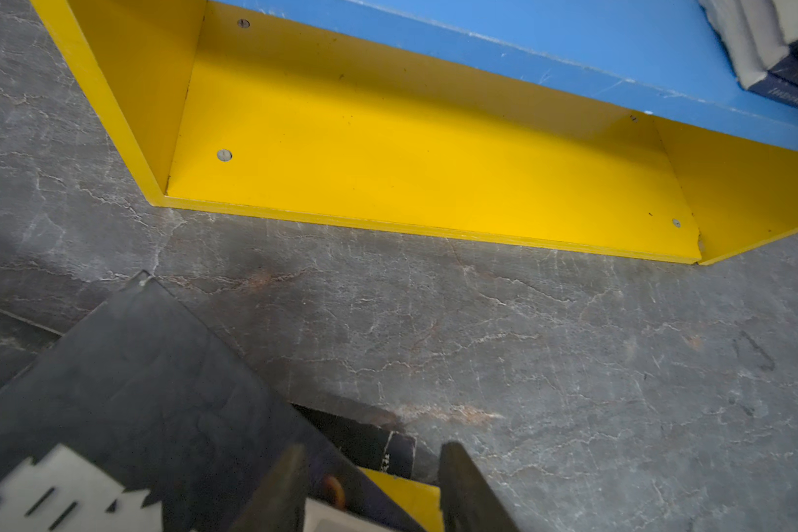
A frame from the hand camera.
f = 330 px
The end effector reaches the black book near (x=122, y=395) with its fingertips after moving 8.3 centimeters left, 0.4 centimeters up and 2.2 centimeters forward.
